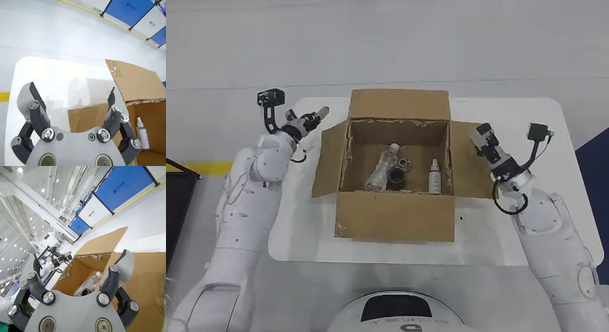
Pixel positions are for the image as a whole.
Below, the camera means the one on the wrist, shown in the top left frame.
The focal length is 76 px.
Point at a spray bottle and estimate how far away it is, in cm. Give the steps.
Location: (141, 133)
Edge pixels: (138, 117), (146, 150)
Span in the image = √((146 - 138)² + (150 - 117)²) = 34 px
Real span ≈ 14.3 cm
Distance = focal length × real span / span in the image = 76 × 14.3 / 34 = 32.0 cm
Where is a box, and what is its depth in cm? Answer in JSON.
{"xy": [138, 81], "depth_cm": 19.9}
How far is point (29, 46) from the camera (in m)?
1.017
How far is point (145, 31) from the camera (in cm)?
270.7
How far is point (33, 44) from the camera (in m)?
1.051
